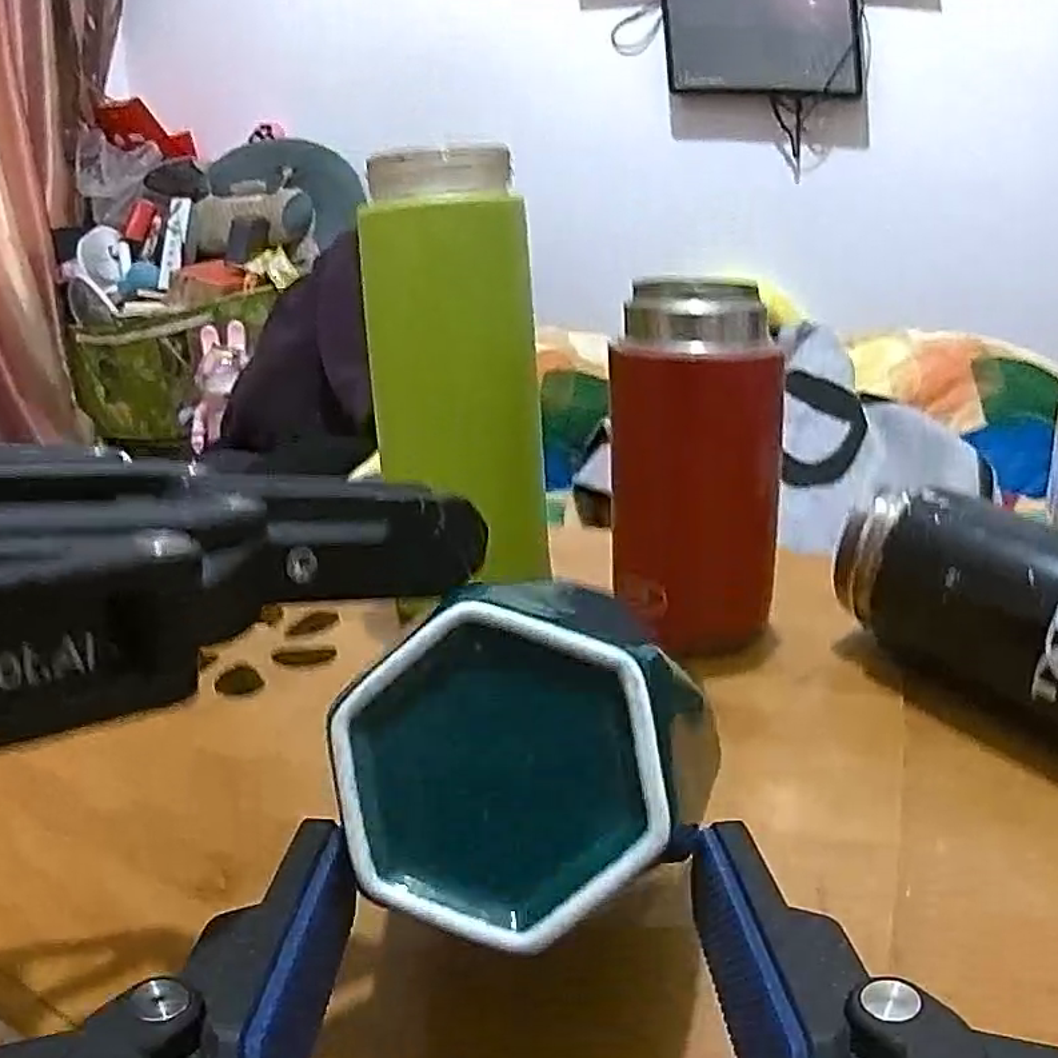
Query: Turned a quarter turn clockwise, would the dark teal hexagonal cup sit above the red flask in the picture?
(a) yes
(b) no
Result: a
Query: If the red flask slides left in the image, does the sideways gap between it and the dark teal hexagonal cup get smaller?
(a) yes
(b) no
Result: a
